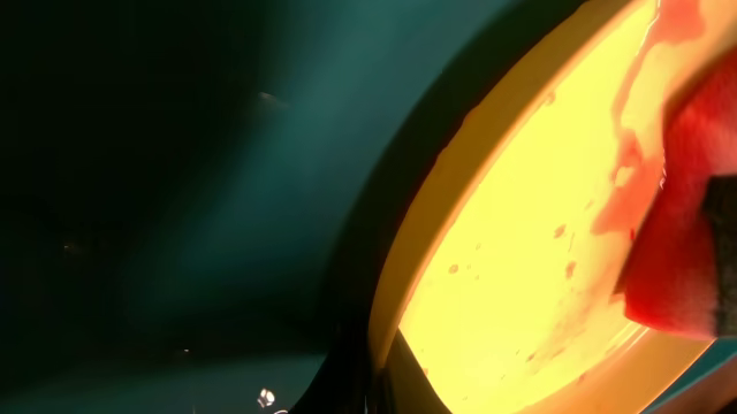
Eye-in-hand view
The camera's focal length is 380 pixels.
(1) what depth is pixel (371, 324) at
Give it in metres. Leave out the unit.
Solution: 0.088
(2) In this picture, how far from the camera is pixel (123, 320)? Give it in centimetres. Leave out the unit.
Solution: 6.9
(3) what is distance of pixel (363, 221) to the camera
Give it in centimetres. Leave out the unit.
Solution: 8.1
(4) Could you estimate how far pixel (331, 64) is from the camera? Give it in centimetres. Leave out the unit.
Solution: 6.2
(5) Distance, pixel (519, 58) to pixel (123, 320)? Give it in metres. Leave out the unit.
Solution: 0.093
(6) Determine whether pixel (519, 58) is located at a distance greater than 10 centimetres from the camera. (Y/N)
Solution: N
